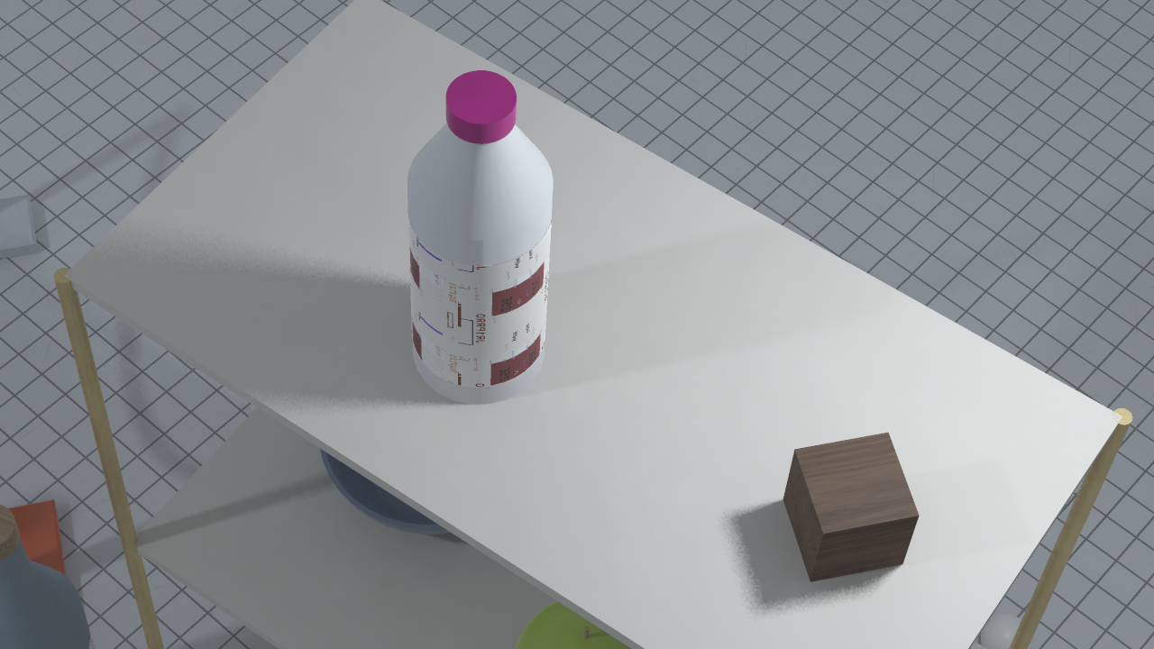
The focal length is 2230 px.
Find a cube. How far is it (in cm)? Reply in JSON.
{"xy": [849, 507], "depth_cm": 100.3}
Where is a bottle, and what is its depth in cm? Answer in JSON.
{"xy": [479, 247], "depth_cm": 97.6}
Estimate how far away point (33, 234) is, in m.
1.79
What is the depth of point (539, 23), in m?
1.96
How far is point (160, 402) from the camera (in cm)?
172.0
